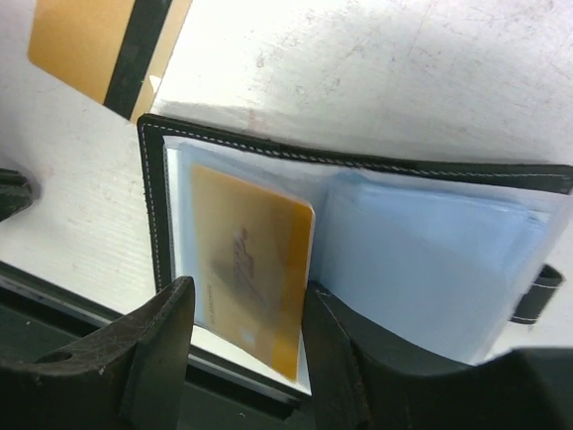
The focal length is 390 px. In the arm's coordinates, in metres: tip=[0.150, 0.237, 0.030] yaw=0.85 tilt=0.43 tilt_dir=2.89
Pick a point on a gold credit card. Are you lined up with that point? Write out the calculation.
Gold credit card: pixel (252, 230)
Where the gripper would land: (248, 280)
Offset right in the picture ~ 0.002 m
Offset up in the picture ~ 0.022 m
Picture right, in the arm's axes = (cos(yaw), sin(yaw)) = (cos(0.85), sin(0.85)) = (0.660, 0.751)
Picture up, in the arm's axes = (-sin(yaw), cos(yaw)) = (-0.751, 0.660)
Move = offset right * picture right + offset up * picture up = 0.002 * (0.660, 0.751) + 0.022 * (-0.751, 0.660) = (-0.015, 0.016) m
New position = tip + move = (0.150, 0.237) + (-0.015, 0.016) = (0.135, 0.253) m
Distance to move = sqrt((-0.015)**2 + 0.016**2) = 0.022 m
Lined up (within 0.02 m)? 0.022 >= 0.02, so no
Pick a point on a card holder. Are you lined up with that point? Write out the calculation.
Card holder: pixel (470, 272)
Where the gripper would land: (248, 280)
Offset right in the picture ~ 0.084 m
Offset up in the picture ~ 0.006 m
Picture right, in the arm's axes = (cos(yaw), sin(yaw)) = (cos(0.85), sin(0.85)) = (0.660, 0.751)
Picture up, in the arm's axes = (-sin(yaw), cos(yaw)) = (-0.751, 0.660)
Move = offset right * picture right + offset up * picture up = 0.084 * (0.660, 0.751) + 0.006 * (-0.751, 0.660) = (0.051, 0.067) m
New position = tip + move = (0.150, 0.237) + (0.051, 0.067) = (0.201, 0.304) m
Distance to move = sqrt(0.051**2 + 0.067**2) = 0.084 m
Lined up (within 0.02 m)? 0.084 >= 0.02, so no
